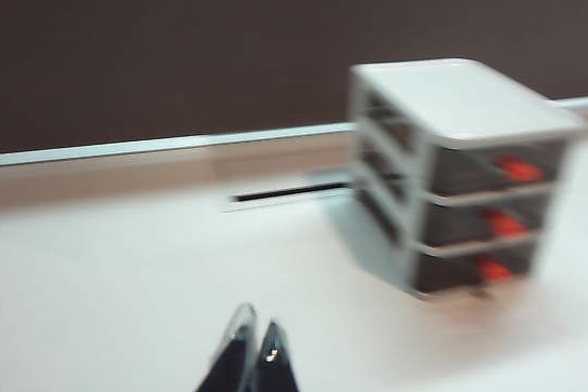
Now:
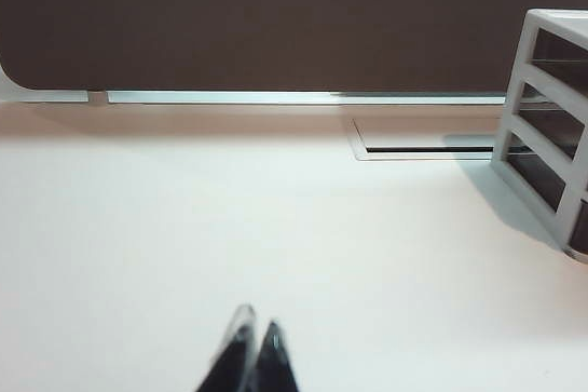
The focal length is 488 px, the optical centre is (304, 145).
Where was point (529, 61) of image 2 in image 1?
[361, 112]
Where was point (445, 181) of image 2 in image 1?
[305, 228]
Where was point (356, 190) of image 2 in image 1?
[220, 252]
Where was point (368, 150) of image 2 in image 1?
[234, 199]
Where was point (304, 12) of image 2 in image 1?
[155, 64]
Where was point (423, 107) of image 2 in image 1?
[288, 140]
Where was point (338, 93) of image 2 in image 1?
[203, 135]
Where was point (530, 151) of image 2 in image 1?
[376, 195]
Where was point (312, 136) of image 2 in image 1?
[176, 191]
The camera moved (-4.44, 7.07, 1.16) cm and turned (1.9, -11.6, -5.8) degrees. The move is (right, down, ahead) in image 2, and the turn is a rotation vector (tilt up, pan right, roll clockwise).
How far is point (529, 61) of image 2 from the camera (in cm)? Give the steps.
Same point in image 1: (361, 112)
Lens distortion: small
Corrected for the turn = (361, 112) rotated by (-1.9, 11.6, 5.8) degrees = (467, 138)
Disparity in y = 138 − 61 = 77 px
Pixels from centre = 138 − 145 = -7 px
Depth = (focal length × move down − pixels from centre × move ahead) / disparity = (488 × 7.07 − (-7) × 1.16) / 77 = (3450.16 − (-8.12)) / 77 = 3458.28 / 77 = 44.9 cm
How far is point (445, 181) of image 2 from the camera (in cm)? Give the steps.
Same point in image 1: (305, 228)
Lens distortion: small
Corrected for the turn = (305, 228) rotated by (-1.9, 11.6, 5.8) degrees = (396, 251)
Disparity in y = 251 − 181 = 70 px
Pixels from centre = 251 − 145 = 106 px
Depth = (focal length × move down − pixels from centre × move ahead) / disparity = (488 × 7.07 − 106 × 1.16) / 70 = (3450.16 − 122.96) / 70 = 3327.2 / 70 = 47.5 cm
